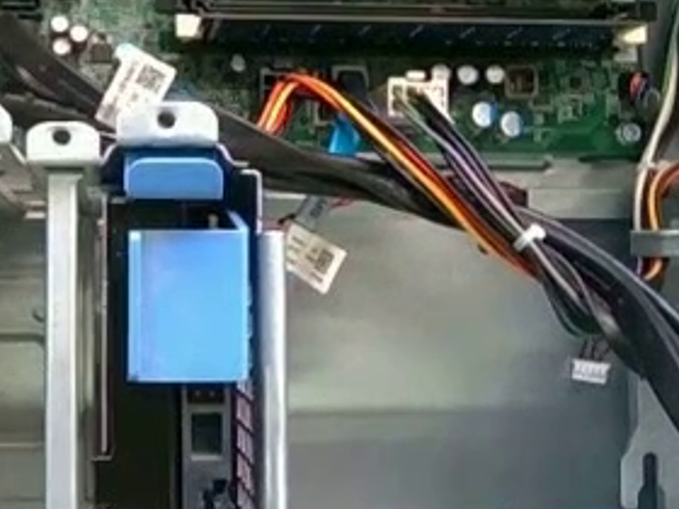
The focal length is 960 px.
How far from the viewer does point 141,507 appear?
16.5 cm

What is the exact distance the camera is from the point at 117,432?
0.164 metres

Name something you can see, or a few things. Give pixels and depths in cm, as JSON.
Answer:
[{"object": "disk", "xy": [190, 304], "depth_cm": 16.2}]

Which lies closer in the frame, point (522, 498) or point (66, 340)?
point (66, 340)

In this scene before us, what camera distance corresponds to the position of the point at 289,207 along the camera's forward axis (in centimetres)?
28.9

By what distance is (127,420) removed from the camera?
0.538 ft

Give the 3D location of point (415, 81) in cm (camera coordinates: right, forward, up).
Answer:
(2.2, 29.7, 5.3)

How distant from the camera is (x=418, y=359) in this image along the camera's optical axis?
0.337m

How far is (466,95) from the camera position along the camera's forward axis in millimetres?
322

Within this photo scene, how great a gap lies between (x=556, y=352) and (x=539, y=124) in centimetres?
7.9

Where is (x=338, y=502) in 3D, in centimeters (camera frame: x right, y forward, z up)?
(-0.1, 32.8, -8.3)

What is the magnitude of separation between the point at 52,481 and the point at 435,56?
0.673 feet

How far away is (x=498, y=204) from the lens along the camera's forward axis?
267 millimetres

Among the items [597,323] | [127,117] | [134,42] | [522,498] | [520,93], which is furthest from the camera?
[522,498]

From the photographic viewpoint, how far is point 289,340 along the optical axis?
0.326m

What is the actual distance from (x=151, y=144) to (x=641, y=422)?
0.183 metres

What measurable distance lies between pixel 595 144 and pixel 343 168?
0.118 meters
